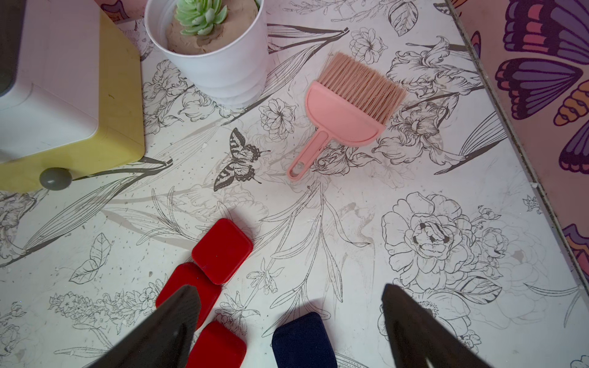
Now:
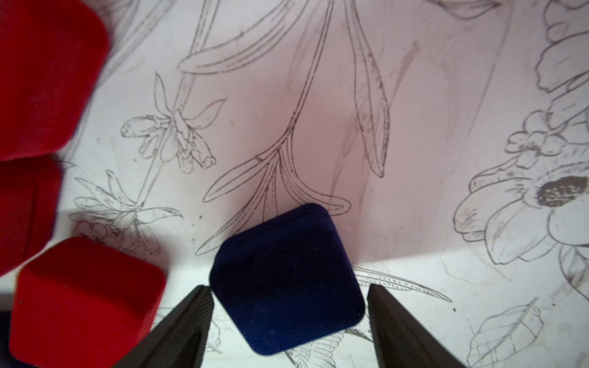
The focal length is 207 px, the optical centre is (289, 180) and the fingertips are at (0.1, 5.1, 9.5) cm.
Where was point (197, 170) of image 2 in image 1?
[270, 293]
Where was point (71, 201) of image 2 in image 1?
[218, 304]
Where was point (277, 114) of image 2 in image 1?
[301, 273]
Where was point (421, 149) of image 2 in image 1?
[355, 291]
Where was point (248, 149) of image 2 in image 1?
[290, 286]
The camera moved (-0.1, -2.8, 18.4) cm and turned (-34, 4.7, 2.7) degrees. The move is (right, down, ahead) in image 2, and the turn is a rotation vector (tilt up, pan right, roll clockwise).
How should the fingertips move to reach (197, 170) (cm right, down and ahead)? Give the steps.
In image 1: (270, 293)
Lens distortion: small
With the camera's turn undone = (270, 293) rotated by (34, -4.7, -2.7) degrees = (258, 162)
Parallax in x = 258 - 197 = 61 px
Pixels from centre = 258 - 289 = -31 px
Depth = (focal length * move right - pixels from centre * move ahead) / parallax = (207 * (-0.1) - (-31) * 18.4) / 61 = (-20.7 - (-570.4)) / 61 = 549.7 / 61 = 9.0 cm
Right of the camera = (x - centre x) * depth / focal length = (197 - 289) * 9.0 / 207 = -4.0 cm
Down from the camera = (y - centre y) * depth / focal length = (170 - 180) * 9.0 / 207 = -0.4 cm
Offset = (right, down, depth) - fingertips = (-4.0, -0.4, 9.0) - (0.1, 5.1, 9.5) = (-4.1, -5.5, -0.5) cm
Between the fingers? no
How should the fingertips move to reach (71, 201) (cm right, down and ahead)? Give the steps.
In image 1: (218, 304)
Lens distortion: small
With the camera's turn undone = (218, 304) rotated by (34, -4.7, -2.7) degrees = (213, 173)
Parallax in x = 213 - 71 = 142 px
Pixels from centre = 213 - 289 = -76 px
Depth = (focal length * move right - pixels from centre * move ahead) / parallax = (207 * (-0.1) - (-76) * 18.4) / 142 = (-20.7 - (-1398.4)) / 142 = 1377.7 / 142 = 9.7 cm
Right of the camera = (x - centre x) * depth / focal length = (71 - 289) * 9.7 / 207 = -10.2 cm
Down from the camera = (y - centre y) * depth / focal length = (201 - 180) * 9.7 / 207 = 1.0 cm
Offset = (right, down, depth) - fingertips = (-10.2, 1.0, 9.7) - (0.1, 5.1, 9.5) = (-10.3, -4.1, 0.2) cm
Between the fingers? no
